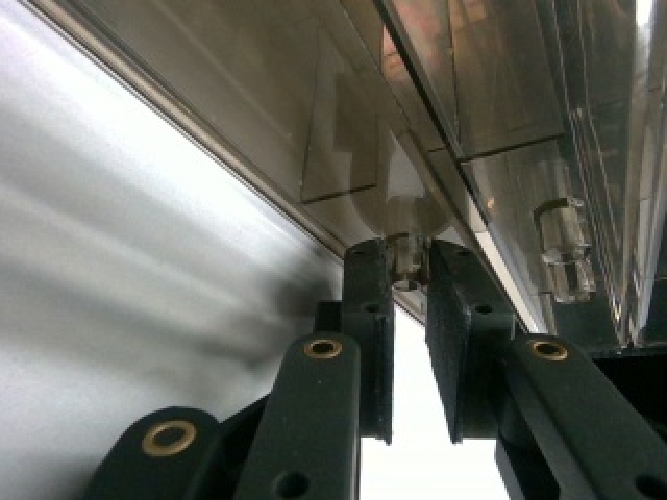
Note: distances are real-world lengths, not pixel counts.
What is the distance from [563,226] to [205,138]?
65 millimetres

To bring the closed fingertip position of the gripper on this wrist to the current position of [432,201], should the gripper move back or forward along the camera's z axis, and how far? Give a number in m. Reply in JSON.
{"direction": "back", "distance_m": 0.032}

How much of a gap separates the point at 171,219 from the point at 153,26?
0.093 ft

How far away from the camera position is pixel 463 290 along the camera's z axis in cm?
7.6

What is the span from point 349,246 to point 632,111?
0.194ft

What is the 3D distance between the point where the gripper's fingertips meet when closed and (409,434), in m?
0.060

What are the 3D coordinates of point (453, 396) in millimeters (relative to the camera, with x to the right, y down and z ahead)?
(21, 26, 78)

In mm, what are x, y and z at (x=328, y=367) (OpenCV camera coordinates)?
(-1, 16, 61)

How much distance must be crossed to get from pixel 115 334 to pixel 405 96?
50mm

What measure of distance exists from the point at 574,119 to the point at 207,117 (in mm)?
61

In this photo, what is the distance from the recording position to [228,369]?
0.266 feet

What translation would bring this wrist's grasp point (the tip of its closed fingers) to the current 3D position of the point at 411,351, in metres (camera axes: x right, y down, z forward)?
(0.010, 0.028, 0.046)

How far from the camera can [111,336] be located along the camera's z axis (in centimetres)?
6.3

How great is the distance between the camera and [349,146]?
69 millimetres

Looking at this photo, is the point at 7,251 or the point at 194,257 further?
the point at 194,257

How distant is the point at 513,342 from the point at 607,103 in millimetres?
36

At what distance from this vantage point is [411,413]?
149 mm

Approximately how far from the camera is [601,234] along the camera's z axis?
84 mm

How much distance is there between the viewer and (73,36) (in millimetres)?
65

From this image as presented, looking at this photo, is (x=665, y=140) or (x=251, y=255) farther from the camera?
(x=251, y=255)

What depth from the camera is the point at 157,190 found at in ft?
0.242

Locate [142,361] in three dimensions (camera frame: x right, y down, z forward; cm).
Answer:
(-2.7, 1.6, 6.7)

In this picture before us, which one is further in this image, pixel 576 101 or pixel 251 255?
pixel 251 255

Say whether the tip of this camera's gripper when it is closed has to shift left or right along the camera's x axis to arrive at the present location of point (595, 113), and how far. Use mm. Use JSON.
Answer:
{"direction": "right", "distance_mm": 19}

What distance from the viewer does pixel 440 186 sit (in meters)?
0.076
